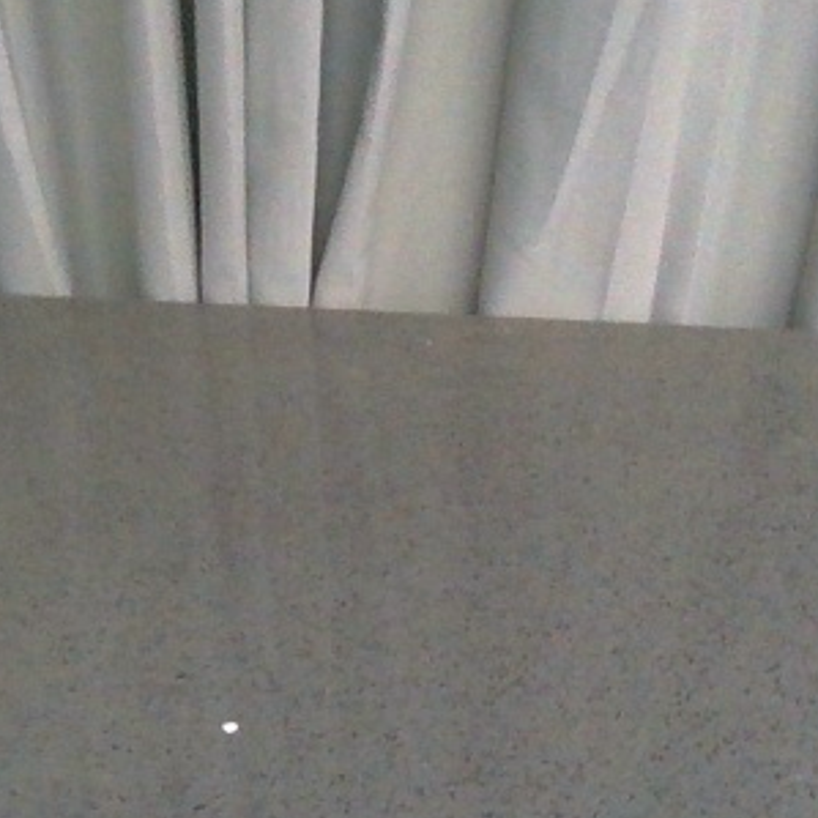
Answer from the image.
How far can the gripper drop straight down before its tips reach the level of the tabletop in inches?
9.2 inches

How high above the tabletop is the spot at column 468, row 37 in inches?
6.8 inches

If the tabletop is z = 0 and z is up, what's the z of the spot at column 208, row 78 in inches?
5.9 inches

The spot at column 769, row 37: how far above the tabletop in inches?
6.9 inches

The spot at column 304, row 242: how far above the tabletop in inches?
1.9 inches

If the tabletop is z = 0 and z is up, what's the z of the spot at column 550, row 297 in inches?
0.9 inches

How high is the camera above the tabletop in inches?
12.0 inches

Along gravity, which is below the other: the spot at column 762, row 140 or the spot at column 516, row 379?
the spot at column 516, row 379

